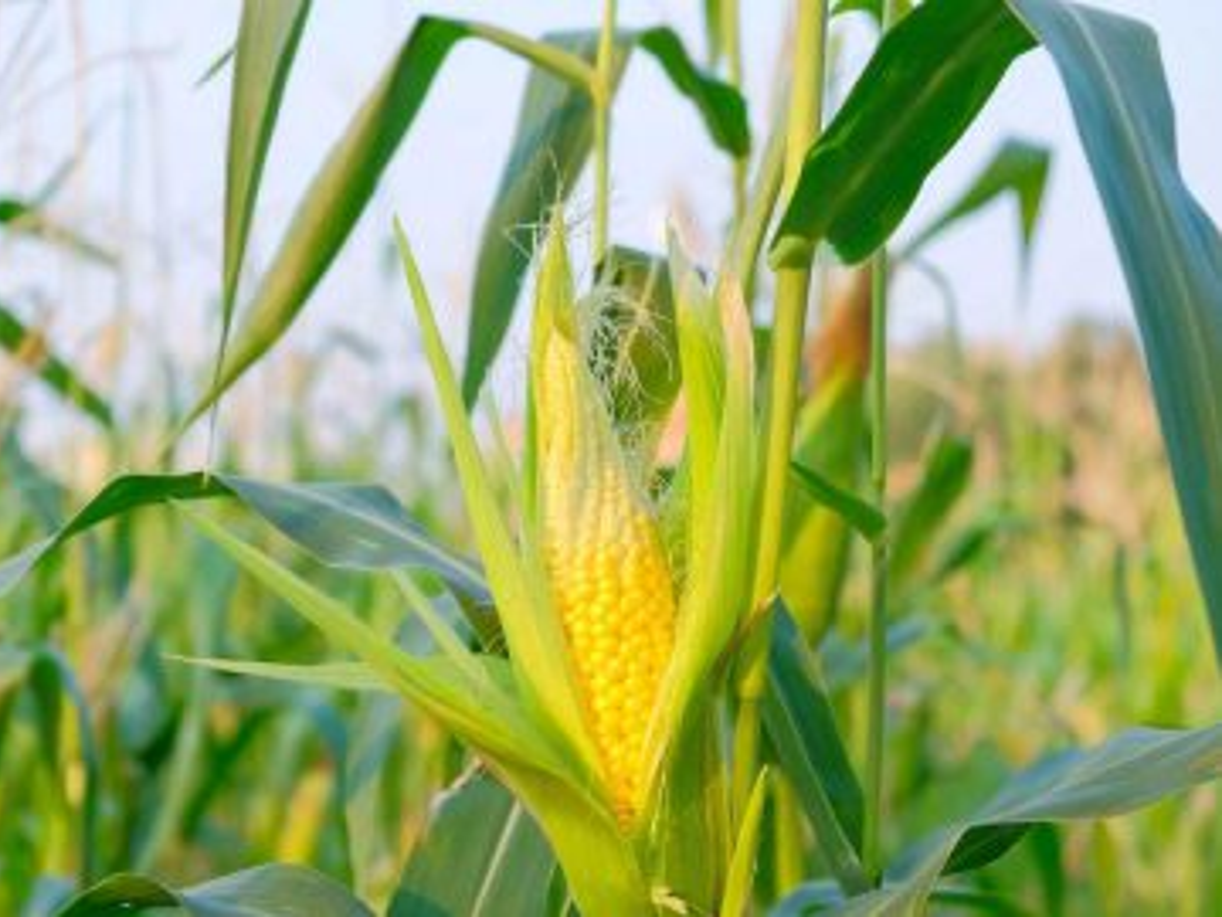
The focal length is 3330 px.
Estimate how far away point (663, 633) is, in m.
1.180
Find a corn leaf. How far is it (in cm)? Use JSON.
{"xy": [497, 534], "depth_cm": 116.0}
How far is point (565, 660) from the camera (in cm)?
115.7
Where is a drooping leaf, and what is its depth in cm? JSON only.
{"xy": [358, 185], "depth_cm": 132.4}
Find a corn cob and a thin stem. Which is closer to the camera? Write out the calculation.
Corn cob: pixel (602, 568), depth ≈ 117.3 cm
Thin stem: pixel (877, 568), depth ≈ 137.9 cm
Comparison: 117.3 < 137.9
Closer to the camera: corn cob
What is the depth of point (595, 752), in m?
1.170
